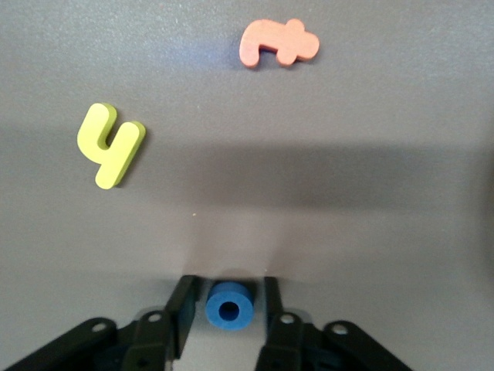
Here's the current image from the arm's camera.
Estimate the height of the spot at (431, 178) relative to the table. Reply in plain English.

It's 0.0 centimeters up.

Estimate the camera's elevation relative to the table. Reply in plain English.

It's 13.6 centimeters up.

